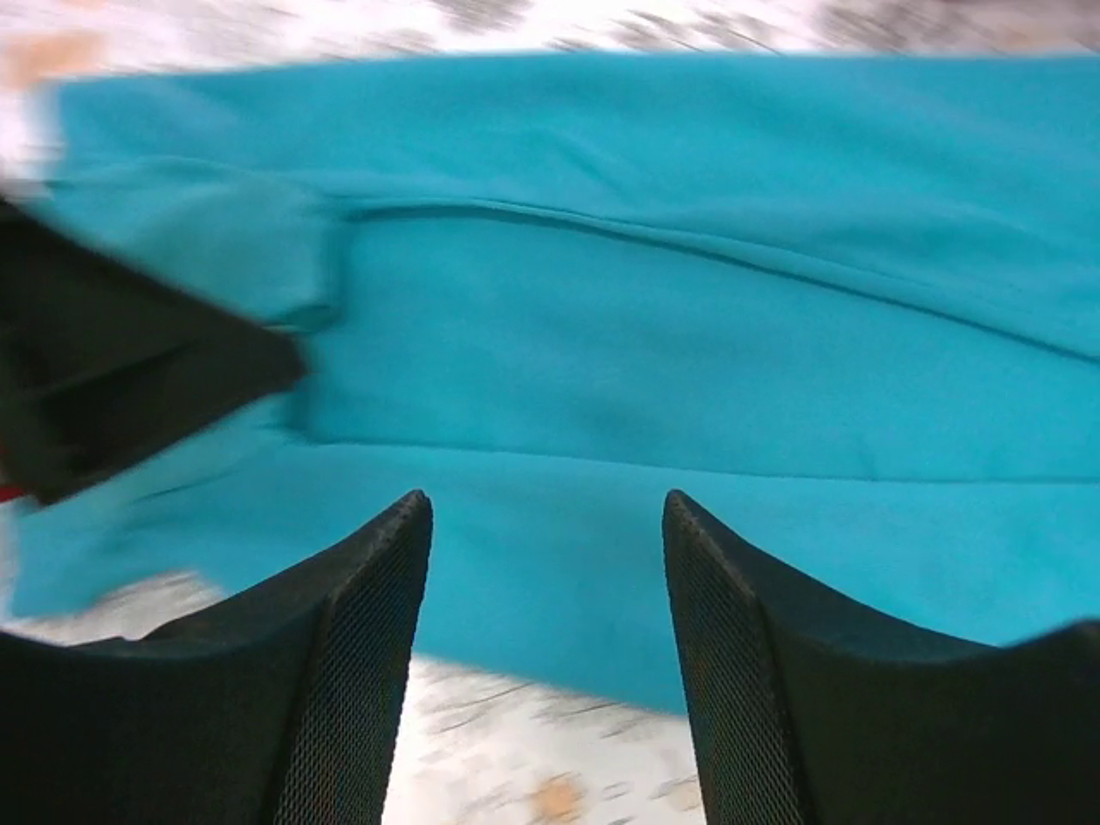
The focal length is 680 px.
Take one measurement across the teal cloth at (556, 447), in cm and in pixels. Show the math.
Real size ≈ 26.4 cm
Endpoints: (556, 55), (556, 683)
Size in the image = 683 − 55 = 628 px
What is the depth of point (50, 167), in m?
0.407
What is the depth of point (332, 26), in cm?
34.9
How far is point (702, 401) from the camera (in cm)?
25.8
